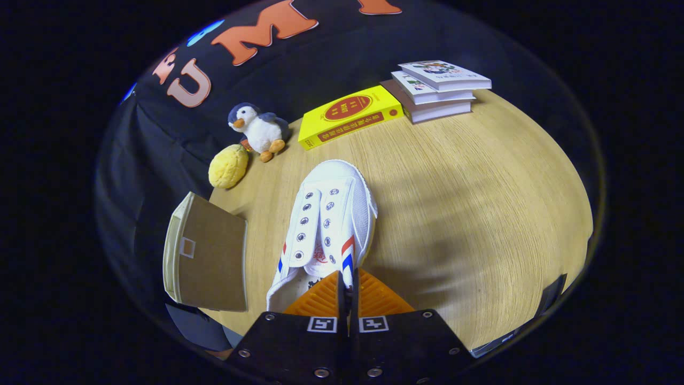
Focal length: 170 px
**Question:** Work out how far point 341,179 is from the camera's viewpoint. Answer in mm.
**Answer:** 177 mm

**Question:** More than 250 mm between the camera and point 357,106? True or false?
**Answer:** true

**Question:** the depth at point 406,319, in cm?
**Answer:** 6.2 cm

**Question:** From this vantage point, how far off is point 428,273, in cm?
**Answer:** 18.4 cm

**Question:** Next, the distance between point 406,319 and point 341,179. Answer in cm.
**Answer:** 15.0 cm

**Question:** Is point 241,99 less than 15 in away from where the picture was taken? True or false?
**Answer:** false

